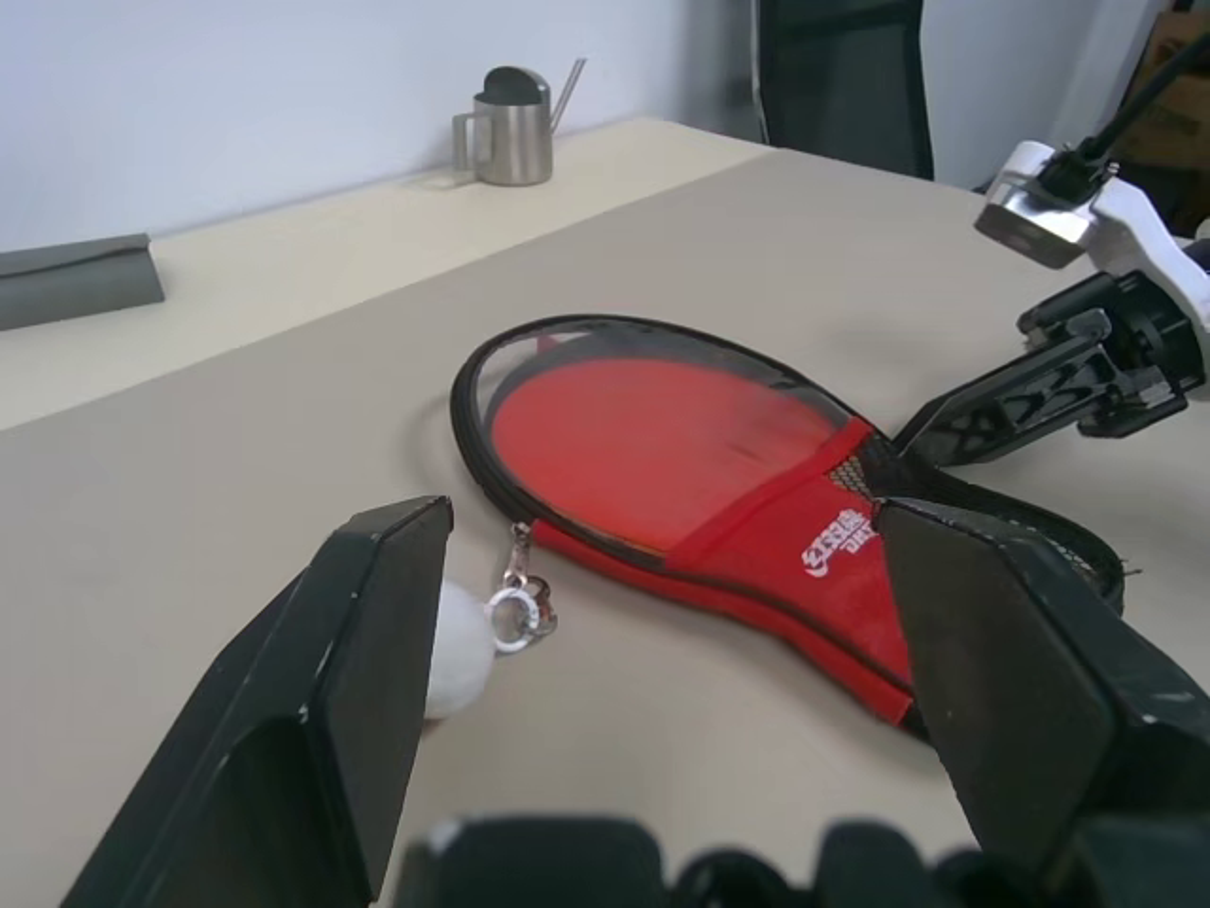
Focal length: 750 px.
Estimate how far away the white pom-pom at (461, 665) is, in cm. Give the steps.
Physical size: about 3.3 cm
Opposite edges: (456, 710), (471, 596)
Apparent size = sqrt((471 - 456)^2 + (710 - 596)^2) = 115 px
Distance from the camera = focal length * physical size / apparent size = 750 * 3.3 / 115 = 21.5 cm
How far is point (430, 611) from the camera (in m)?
0.094
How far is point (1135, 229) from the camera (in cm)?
26.4
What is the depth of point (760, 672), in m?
0.234
